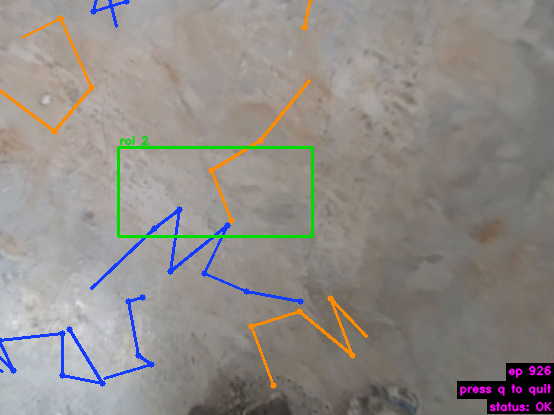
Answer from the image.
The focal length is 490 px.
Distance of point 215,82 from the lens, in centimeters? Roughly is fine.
around 9 centimetres
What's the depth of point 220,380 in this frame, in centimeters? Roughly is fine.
around 10 centimetres
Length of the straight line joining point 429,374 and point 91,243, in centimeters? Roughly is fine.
around 7 centimetres
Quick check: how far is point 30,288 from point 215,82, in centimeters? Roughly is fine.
around 5 centimetres
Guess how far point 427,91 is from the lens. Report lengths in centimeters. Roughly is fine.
around 9 centimetres
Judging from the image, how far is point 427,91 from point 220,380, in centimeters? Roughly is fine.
around 7 centimetres
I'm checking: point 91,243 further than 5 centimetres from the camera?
yes
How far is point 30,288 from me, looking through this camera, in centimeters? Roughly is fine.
around 10 centimetres
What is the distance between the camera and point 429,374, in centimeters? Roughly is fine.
around 10 centimetres
